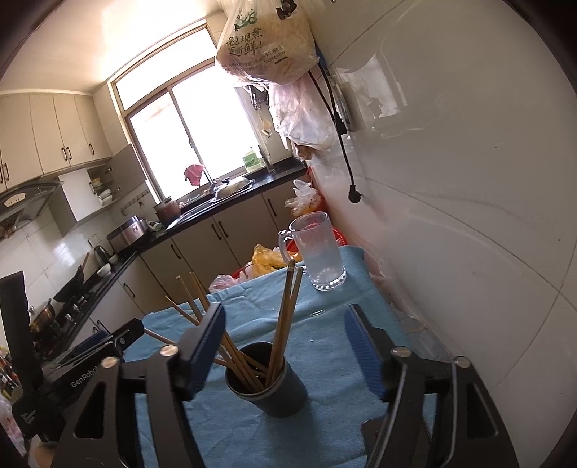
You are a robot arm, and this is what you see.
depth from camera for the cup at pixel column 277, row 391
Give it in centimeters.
Maybe 21.9 centimeters.
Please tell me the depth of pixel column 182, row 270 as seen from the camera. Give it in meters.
Around 1.611 meters.
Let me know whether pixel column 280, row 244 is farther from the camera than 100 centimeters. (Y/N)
N
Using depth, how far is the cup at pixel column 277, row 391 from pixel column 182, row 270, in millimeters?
Roughly 1602 millimeters in a straight line.
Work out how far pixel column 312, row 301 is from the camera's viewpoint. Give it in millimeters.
Close to 447 millimeters.
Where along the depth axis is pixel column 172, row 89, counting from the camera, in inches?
That's 58.5 inches.
